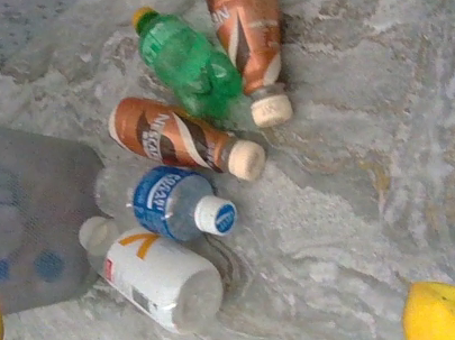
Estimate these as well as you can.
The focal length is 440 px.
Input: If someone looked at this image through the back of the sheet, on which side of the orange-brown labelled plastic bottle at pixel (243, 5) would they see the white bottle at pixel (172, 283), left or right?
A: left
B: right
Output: B
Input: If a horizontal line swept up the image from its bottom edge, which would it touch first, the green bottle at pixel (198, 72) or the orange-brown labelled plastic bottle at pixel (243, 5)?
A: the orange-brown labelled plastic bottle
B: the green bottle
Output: B
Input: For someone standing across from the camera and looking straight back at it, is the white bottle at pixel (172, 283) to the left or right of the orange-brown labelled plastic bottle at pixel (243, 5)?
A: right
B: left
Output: A
